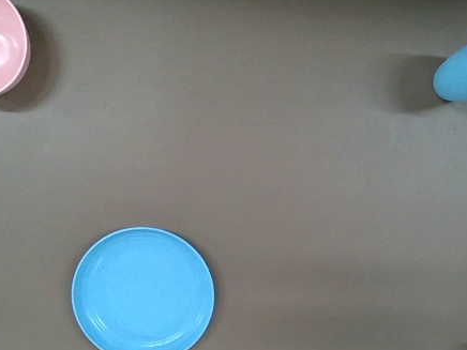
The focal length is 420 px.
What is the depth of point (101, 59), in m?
0.549
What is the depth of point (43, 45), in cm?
54.4
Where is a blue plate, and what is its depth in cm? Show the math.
Position in the image: (142, 285)
Endpoints: (72, 295), (213, 295)
Size in the image = 213 - 72 = 141 px
True size ~ 19.9 cm
Distance = focal length * true size / size in the image = 420 * 19.9 / 141 = 59.3 cm
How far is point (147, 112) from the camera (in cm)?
56.2
